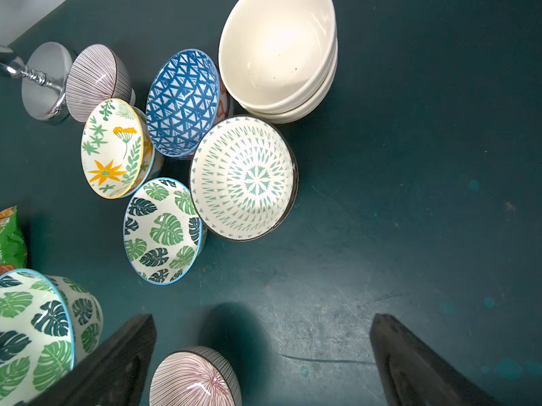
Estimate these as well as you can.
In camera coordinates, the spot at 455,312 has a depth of 238 mm.
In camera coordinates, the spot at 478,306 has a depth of 234 mm.
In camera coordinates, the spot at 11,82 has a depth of 470 mm.
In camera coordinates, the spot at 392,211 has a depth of 257 mm.
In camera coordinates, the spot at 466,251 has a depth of 239 mm.
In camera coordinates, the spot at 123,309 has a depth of 346 mm.
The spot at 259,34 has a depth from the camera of 246 mm.
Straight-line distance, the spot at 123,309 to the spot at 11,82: 561 mm.
